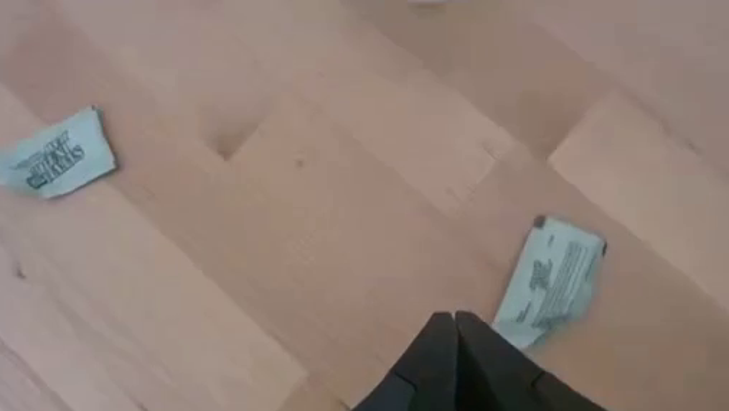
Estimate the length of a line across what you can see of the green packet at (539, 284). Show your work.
True span: about 3.5 cm
Edges: (512, 273), (588, 304)
Span in pixels = sqrt((588 - 512)^2 + (304 - 273)^2) = 82 px
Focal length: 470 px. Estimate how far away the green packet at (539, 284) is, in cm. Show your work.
Depth = focal length * true span / span in pixels = 470 * 3.5 / 82 = 20.1 cm
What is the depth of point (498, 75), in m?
0.217
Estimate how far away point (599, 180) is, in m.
0.208
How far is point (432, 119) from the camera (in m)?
0.220
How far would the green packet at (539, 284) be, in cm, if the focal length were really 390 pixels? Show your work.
Depth = focal length * true span / span in pixels = 390 * 3.5 / 82 = 16.6 cm
